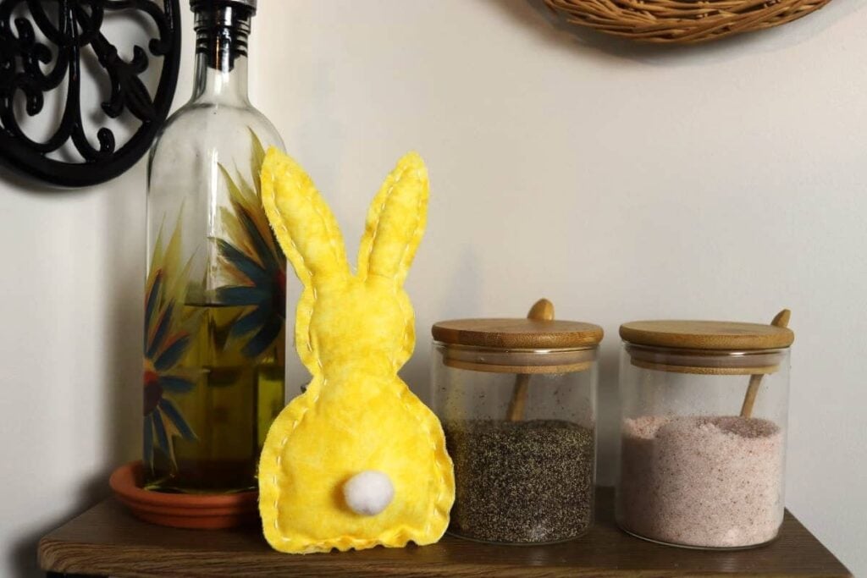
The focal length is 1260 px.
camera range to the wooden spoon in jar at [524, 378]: 66.3 centimeters
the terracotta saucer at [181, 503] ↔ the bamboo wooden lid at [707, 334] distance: 27.7 centimeters
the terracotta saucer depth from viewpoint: 63.0 centimeters
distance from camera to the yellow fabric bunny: 62.5 centimeters
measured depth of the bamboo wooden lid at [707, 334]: 63.8 centimeters
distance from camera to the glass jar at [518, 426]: 65.3 centimeters
